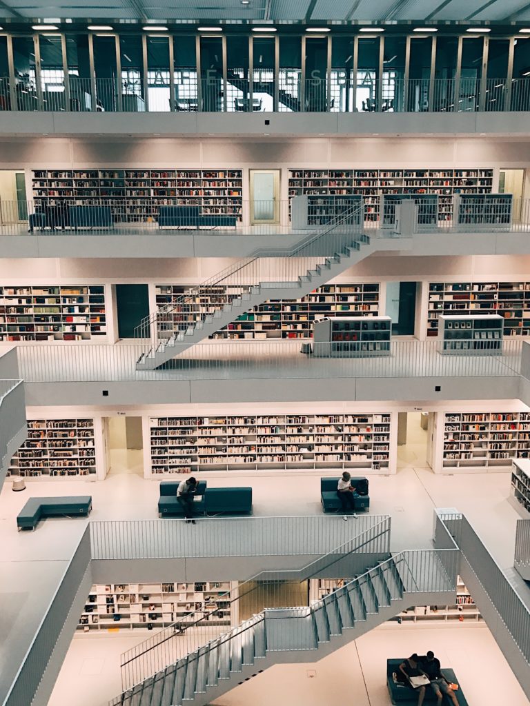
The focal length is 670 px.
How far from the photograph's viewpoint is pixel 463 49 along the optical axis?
14.9 metres

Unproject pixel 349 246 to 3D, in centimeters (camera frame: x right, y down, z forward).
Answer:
(165, -208, 1306)

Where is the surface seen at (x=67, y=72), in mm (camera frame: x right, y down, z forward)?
(-4154, -5914, 14094)

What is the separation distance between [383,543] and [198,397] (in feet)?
13.7

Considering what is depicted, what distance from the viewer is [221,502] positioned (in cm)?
1184

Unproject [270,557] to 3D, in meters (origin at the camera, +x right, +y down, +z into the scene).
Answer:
(0.09, 3.30, 10.79)

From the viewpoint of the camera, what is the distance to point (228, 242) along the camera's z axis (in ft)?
43.4

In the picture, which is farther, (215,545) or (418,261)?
(418,261)

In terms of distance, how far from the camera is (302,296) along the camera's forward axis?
13.5m

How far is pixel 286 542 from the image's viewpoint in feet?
36.3

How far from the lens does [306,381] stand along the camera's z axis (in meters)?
12.3

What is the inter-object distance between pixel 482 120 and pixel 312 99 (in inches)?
155

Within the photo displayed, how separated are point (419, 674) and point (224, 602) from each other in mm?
3248

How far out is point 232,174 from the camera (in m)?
14.8

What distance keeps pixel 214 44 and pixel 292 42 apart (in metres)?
1.71

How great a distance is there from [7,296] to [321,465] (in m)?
7.73

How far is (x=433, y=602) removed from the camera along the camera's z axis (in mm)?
10180

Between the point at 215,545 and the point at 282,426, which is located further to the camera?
the point at 282,426

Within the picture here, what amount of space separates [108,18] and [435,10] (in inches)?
251

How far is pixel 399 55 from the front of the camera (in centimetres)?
1512

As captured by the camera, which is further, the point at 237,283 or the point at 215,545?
the point at 237,283
